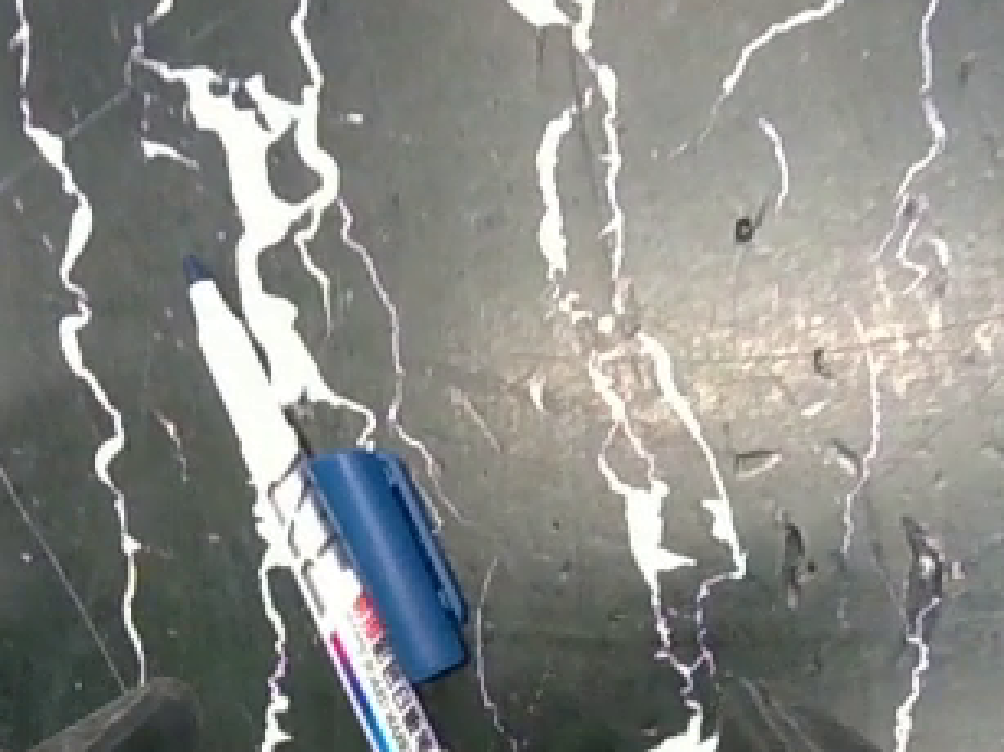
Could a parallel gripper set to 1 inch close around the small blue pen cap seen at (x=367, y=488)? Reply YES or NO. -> YES
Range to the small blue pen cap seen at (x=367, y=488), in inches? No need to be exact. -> The camera is 9 inches from the small blue pen cap seen at (x=367, y=488).
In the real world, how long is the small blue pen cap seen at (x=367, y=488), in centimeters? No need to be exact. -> Probably 4 centimeters.
